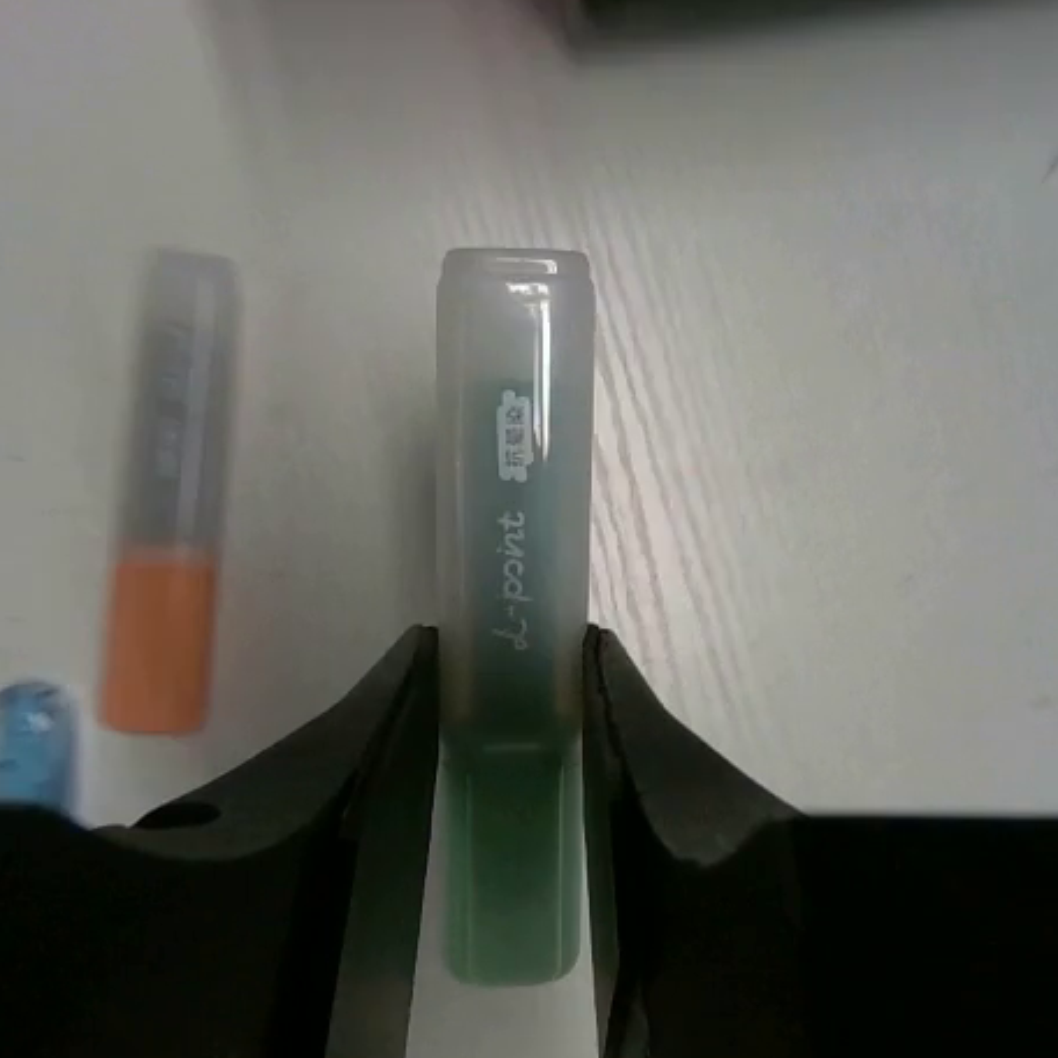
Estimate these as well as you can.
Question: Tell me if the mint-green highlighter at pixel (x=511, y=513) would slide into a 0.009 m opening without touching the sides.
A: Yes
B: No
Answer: B: No

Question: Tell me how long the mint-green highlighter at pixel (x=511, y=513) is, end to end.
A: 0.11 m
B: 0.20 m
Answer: A: 0.11 m

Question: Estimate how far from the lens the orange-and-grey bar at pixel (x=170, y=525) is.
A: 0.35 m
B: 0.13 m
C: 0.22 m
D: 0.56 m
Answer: C: 0.22 m

